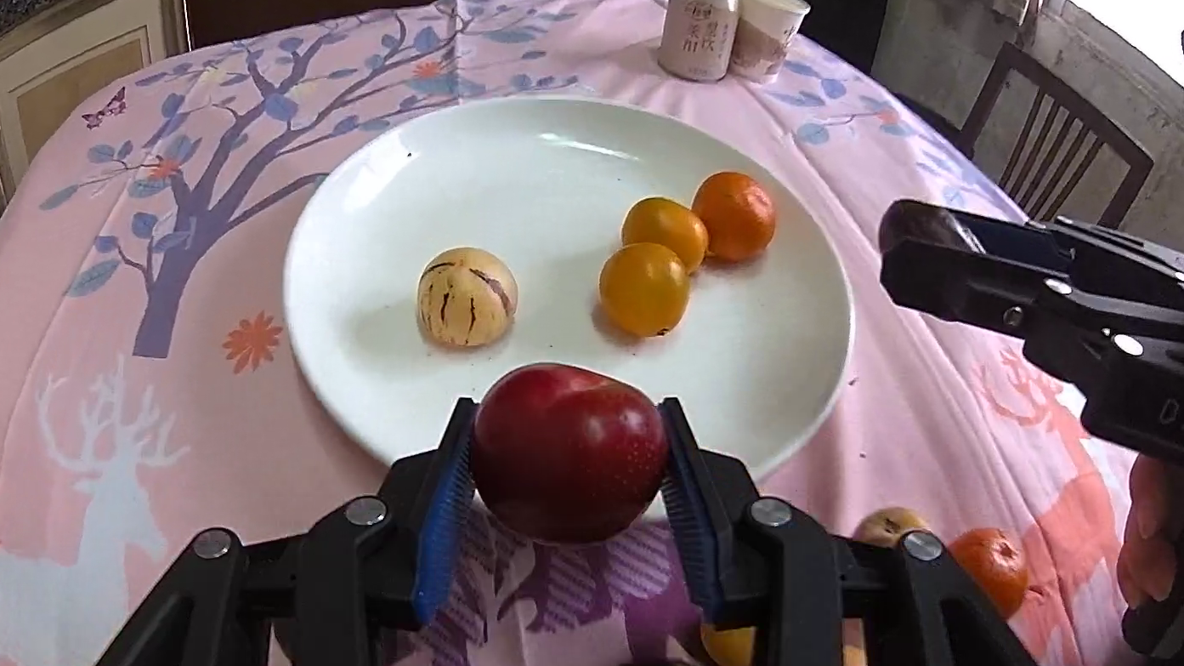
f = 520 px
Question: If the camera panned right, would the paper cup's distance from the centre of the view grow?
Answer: no

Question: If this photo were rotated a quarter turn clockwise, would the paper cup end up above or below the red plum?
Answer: below

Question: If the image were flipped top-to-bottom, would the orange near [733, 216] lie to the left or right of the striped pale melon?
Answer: right

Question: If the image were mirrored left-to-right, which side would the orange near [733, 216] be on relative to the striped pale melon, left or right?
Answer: left

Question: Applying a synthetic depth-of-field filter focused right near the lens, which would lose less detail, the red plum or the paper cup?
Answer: the red plum

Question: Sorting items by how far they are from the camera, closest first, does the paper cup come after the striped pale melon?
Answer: yes

